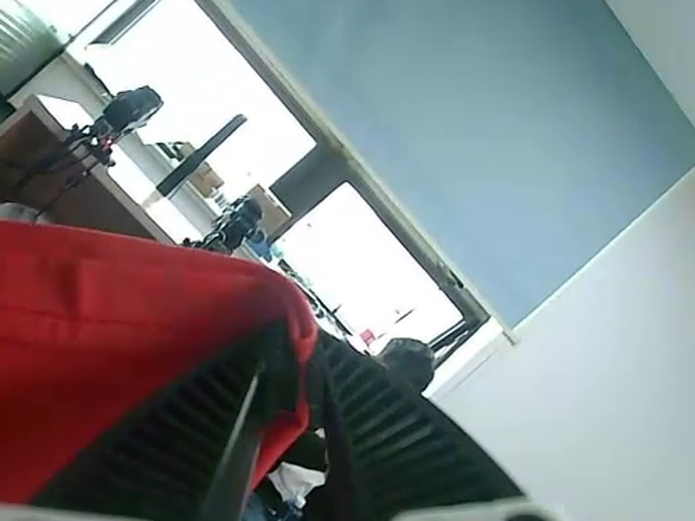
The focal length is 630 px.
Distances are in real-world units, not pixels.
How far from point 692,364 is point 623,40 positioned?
1440mm

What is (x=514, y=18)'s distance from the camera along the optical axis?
92.80 inches

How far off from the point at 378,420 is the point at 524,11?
2.54 meters

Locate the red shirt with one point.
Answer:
(43, 374)

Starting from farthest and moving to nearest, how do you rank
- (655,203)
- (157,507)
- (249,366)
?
(655,203) → (249,366) → (157,507)

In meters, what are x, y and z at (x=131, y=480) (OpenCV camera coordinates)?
(-0.030, 0.031, 0.088)

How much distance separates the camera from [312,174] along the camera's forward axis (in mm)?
2667

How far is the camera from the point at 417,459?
93 mm

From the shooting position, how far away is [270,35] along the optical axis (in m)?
2.31

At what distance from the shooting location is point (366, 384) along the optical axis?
0.361ft

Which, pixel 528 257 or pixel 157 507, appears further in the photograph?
pixel 528 257

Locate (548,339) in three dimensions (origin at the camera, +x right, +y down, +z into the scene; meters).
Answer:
(0.871, 0.343, 2.755)

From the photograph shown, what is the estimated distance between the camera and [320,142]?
2.64 metres

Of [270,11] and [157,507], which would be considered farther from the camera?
[270,11]

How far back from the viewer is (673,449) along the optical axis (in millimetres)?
2909

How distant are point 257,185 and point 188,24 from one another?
27.34 inches

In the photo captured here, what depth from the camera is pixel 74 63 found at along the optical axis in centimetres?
234.6

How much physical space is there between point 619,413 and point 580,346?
0.37 meters
